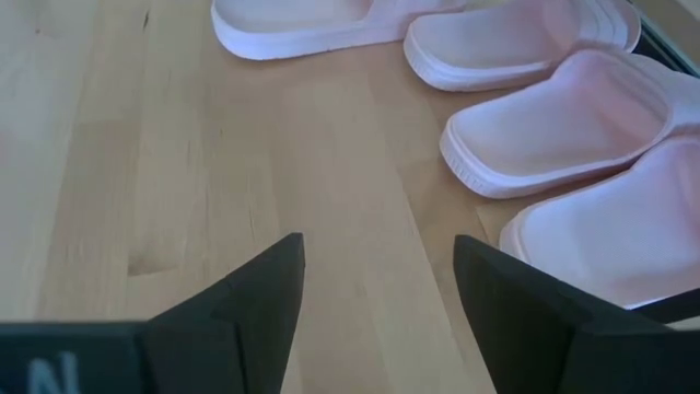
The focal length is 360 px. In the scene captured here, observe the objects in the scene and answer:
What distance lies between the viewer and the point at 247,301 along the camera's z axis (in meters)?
0.06

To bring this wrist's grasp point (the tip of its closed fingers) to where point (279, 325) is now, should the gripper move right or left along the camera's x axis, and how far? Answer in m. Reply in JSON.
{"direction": "left", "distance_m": 0.026}

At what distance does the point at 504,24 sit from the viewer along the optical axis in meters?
0.35

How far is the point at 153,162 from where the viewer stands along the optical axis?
0.871 ft

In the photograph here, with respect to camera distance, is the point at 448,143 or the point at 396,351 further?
the point at 448,143

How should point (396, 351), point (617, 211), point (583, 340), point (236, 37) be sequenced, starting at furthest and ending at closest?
point (236, 37) → point (617, 211) → point (396, 351) → point (583, 340)

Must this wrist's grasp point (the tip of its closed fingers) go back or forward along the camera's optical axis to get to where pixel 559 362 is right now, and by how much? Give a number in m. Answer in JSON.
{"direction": "back", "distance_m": 0.046}

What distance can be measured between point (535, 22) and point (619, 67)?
0.337ft

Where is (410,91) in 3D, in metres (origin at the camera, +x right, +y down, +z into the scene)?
(0.057, -0.097, 0.327)

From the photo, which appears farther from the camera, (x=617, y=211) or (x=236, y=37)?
(x=236, y=37)

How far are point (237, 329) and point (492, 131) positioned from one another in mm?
265

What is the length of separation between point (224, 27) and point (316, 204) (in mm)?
182

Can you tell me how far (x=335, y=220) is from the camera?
255mm

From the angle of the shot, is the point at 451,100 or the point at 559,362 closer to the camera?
the point at 559,362

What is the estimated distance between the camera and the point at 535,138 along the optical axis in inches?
10.99

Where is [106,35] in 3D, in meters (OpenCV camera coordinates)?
(-0.229, -0.152, 0.331)

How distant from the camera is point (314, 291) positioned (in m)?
0.23

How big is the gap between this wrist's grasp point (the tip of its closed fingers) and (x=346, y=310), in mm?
128

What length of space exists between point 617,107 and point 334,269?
0.26 m

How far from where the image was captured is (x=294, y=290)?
0.09 meters

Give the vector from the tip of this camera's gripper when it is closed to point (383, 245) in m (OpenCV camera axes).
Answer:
(0.013, 0.016, 0.140)

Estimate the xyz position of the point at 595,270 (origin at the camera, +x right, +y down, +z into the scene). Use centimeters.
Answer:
(15.9, 4.8, 22.7)

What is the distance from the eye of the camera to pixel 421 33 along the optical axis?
1.073 ft

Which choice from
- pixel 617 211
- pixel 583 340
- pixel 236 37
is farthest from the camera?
pixel 236 37

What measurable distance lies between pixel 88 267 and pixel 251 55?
213 millimetres

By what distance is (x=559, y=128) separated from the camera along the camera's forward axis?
0.29 metres

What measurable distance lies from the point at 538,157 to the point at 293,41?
0.753ft
